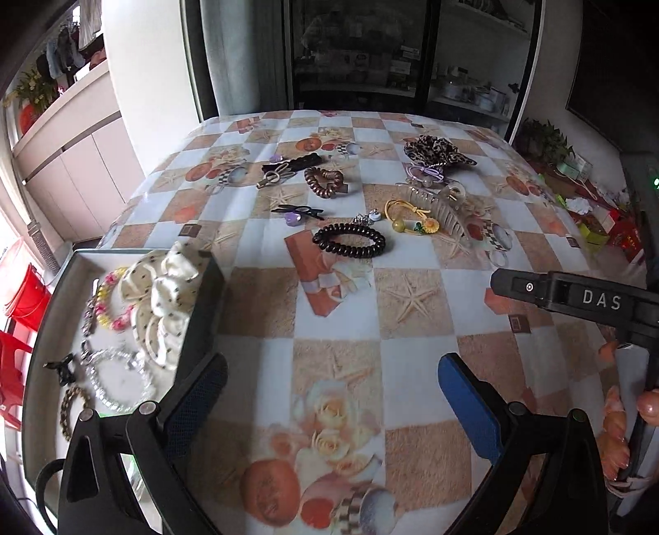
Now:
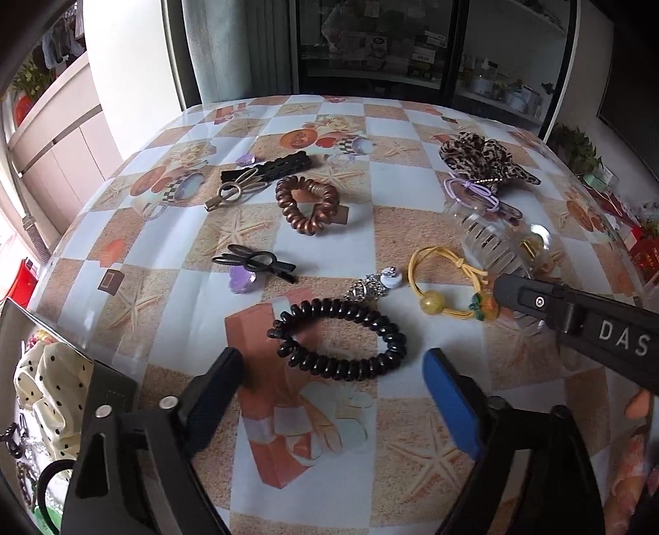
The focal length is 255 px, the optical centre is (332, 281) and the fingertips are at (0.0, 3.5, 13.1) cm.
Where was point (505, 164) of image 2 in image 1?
[449, 153]
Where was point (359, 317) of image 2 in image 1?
[359, 231]
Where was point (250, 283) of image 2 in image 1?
[297, 221]
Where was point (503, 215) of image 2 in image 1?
[446, 184]
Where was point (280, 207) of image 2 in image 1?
[308, 184]
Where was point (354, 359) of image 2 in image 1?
[359, 250]
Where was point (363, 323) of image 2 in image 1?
[362, 234]
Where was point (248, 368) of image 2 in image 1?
[301, 258]
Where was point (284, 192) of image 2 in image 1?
[310, 176]
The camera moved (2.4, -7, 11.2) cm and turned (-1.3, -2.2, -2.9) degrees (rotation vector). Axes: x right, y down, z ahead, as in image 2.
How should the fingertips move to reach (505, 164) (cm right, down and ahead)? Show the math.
Match in image 1: (449, 153)
Lens distortion: too large to triangulate
Estimated depth ≈ 18.1 cm
Right of the camera ≈ 16.4 cm
Down from the camera ≈ -11.1 cm
Offset = (right, down, depth) - fingertips = (16.4, -11.1, 18.1) - (0.0, 3.5, 13.1) = (16.4, -14.6, 5.0) cm
Would closing now pinch that exact spot? no
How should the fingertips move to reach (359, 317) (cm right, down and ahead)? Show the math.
Match in image 1: (359, 231)
Lens distortion: small
Corrected for the turn = (359, 231) rotated by (1.3, 2.2, 2.9) degrees = (372, 226)
Disparity in y = 226 - 317 = -91 px
Pixels from centre = 226 - 281 = -55 px
Depth = (focal length · move down - pixels from centre · move ahead) / disparity = (255 · (-7) - (-55) · 11.2) / (-91) = (-1785 - (-616)) / (-91) = -1169 / (-91) = 12.8 cm
Right of the camera = (x - centre x) · depth / focal length = (359 - 332) · 12.8 / 255 = 1.4 cm
Down from the camera = (y - centre y) · depth / focal length = (317 - 281) · 12.8 / 255 = 1.8 cm
Offset = (right, down, depth) - fingertips = (1.4, 1.8, 12.8) - (0.0, 3.5, 13.1) = (1.4, -1.7, -0.3) cm
Would closing now pinch that exact spot? maybe
